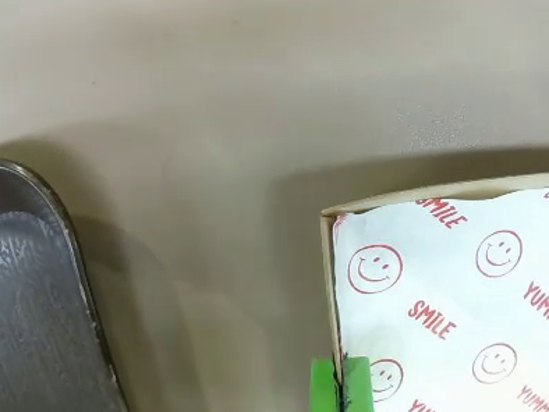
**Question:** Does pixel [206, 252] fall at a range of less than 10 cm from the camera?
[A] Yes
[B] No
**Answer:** [B] No

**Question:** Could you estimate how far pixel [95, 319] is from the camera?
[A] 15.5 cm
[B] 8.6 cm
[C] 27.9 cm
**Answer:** [A] 15.5 cm

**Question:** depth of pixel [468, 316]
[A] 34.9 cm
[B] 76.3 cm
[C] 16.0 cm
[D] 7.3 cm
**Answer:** [C] 16.0 cm

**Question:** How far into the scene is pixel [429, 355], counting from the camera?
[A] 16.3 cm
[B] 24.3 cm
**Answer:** [A] 16.3 cm

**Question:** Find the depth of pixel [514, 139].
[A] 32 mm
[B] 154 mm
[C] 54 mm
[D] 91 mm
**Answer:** [B] 154 mm

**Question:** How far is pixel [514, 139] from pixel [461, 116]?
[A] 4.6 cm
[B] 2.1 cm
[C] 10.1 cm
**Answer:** [B] 2.1 cm

